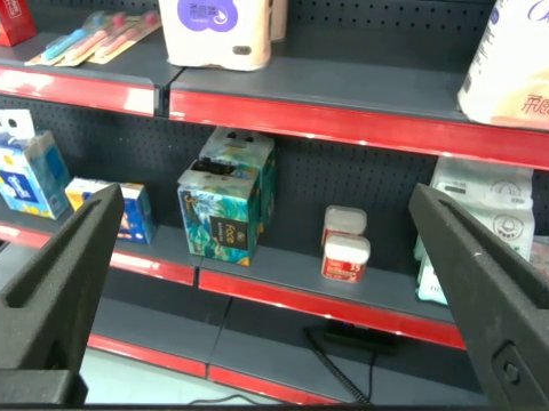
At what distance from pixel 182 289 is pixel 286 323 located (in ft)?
1.04

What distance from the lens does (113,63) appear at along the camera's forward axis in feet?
1.78

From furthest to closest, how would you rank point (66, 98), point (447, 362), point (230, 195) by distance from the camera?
1. point (447, 362)
2. point (230, 195)
3. point (66, 98)

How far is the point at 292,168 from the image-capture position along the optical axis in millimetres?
862

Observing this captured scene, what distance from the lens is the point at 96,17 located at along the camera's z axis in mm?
649

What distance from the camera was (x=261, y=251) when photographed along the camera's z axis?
2.587 ft

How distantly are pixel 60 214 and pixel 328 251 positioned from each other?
599 mm

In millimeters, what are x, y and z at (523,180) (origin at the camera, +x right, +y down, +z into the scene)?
(477, -47, 765)

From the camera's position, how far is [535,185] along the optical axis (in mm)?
796

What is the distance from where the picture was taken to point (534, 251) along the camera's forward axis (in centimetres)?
78.8

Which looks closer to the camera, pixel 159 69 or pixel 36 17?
pixel 159 69

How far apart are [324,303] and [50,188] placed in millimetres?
624

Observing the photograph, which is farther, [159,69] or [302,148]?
[302,148]

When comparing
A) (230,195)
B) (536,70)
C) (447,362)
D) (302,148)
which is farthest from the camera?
(447,362)

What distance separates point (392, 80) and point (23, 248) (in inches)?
46.58

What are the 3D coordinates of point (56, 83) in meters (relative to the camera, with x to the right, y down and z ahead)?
(-0.318, -0.178, 0.521)

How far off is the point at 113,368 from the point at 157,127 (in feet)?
2.21

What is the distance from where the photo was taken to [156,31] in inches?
25.45

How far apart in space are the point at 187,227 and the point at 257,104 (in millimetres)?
325

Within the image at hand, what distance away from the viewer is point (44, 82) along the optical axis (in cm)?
52.4

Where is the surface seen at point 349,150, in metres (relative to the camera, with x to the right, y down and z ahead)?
(0.157, -0.117, 0.815)

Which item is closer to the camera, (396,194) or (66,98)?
(66,98)

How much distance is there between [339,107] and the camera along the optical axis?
468 mm
